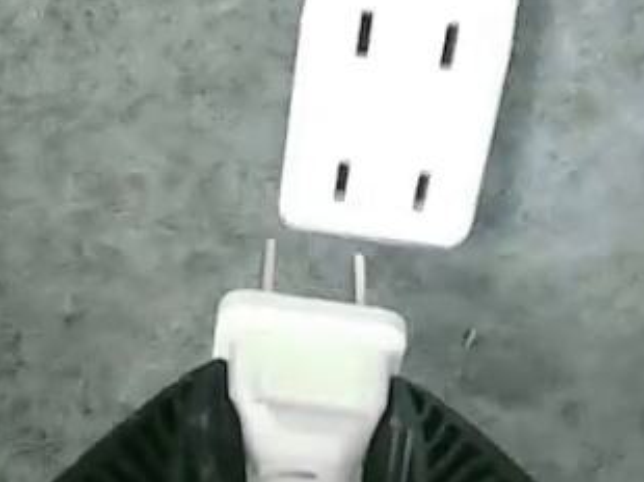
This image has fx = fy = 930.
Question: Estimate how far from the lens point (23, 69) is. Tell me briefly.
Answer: 159 mm or so.

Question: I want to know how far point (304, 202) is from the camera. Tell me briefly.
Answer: About 144 mm from the camera.

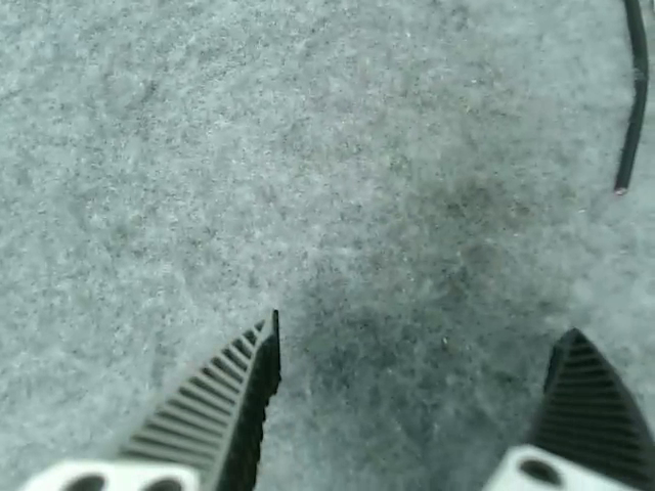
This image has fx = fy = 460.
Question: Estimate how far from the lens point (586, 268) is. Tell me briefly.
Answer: 148 mm or so.

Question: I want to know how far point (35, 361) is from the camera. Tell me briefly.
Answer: About 151 mm from the camera.

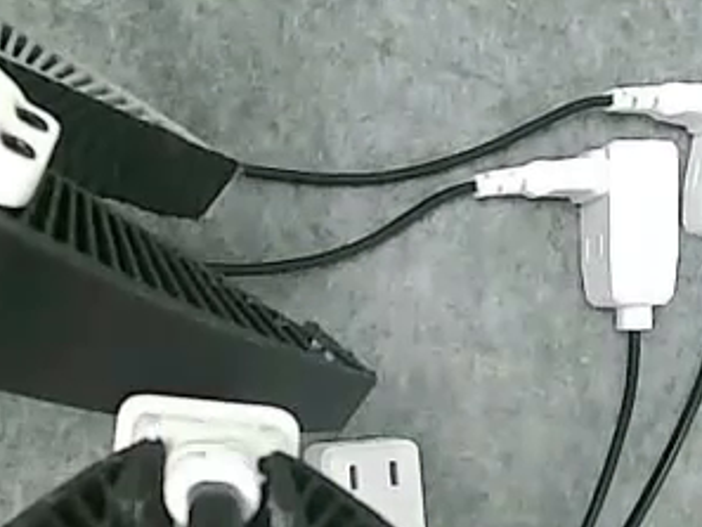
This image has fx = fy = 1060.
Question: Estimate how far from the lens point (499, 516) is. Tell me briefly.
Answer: 334 mm or so.

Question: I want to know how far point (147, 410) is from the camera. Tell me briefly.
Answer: About 143 mm from the camera.

